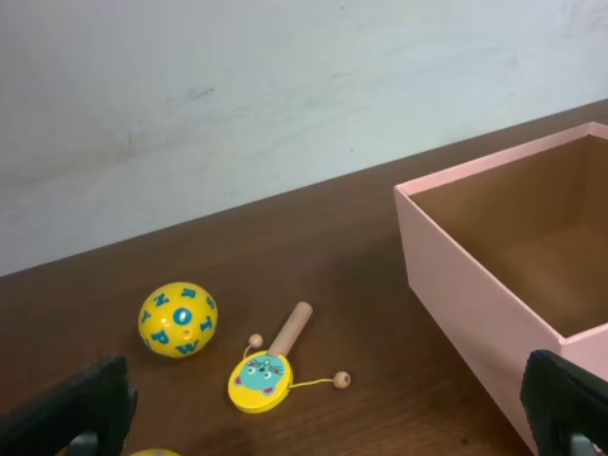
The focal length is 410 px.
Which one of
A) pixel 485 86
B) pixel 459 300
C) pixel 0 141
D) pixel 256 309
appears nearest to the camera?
pixel 459 300

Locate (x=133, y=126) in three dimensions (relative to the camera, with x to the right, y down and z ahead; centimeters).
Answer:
(-22.5, -13.5, 56.0)

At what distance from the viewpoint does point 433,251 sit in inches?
11.13

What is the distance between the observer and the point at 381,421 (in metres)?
0.266

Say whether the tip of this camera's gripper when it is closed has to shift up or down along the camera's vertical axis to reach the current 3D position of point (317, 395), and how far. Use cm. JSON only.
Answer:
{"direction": "down", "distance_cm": 8.8}

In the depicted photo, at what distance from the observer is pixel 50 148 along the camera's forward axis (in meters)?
0.558

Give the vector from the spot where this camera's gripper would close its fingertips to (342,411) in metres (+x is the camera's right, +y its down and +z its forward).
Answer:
(0.021, 0.092, 0.186)

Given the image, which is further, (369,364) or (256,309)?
(256,309)

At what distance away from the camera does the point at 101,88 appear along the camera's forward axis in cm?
53.5

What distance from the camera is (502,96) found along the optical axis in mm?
612

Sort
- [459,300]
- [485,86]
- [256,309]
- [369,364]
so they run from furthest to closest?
1. [485,86]
2. [256,309]
3. [369,364]
4. [459,300]

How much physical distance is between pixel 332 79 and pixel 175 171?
0.838 feet

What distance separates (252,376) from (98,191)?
405 millimetres

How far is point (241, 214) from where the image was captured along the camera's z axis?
59.9 cm

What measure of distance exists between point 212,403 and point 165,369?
2.78 inches

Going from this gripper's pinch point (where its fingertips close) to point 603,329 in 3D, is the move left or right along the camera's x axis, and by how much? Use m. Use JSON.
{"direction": "right", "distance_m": 0.118}

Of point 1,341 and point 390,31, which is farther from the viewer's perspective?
point 390,31

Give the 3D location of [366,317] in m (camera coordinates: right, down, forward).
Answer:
(0.055, 0.078, 0.355)

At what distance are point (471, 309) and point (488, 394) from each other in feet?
0.206

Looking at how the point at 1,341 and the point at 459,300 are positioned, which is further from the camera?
the point at 1,341

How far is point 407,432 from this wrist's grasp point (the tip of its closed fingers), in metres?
0.195

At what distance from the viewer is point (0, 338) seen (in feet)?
1.571

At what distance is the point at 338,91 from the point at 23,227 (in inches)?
18.96

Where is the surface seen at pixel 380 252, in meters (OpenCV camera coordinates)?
(0.081, 0.026, 0.432)

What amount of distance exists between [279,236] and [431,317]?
237mm

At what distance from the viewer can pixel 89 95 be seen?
21.15 inches

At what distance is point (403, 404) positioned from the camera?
0.273m
